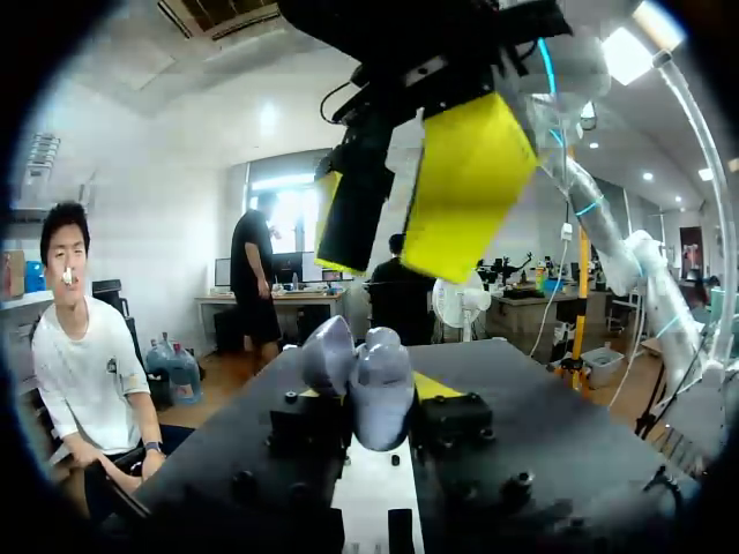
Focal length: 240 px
What's the depth to the surface at (508, 419)? I need it in m. Leave out the unit.
0.30
Find the distance between the surface at (508, 419) and the surface at (297, 181). I need it in m. Leave out the unit.
3.24
How much farther than the surface at (299, 98) is the surface at (210, 274) from the camera? I need it in m. Leave out the unit.
0.81
Which of the surface at (234, 466) and the surface at (297, 181) is at the greater distance from the camera?
surface at (297, 181)
I want to know how far the surface at (299, 98) is from the surface at (234, 466). I need it in m. Leave out the unit.
2.55
the depth at the surface at (350, 294)? I need it in m. Leave out the unit.
2.79
Can you tell if the surface at (308, 159) is more than 1.8 m away from the camera?
Yes
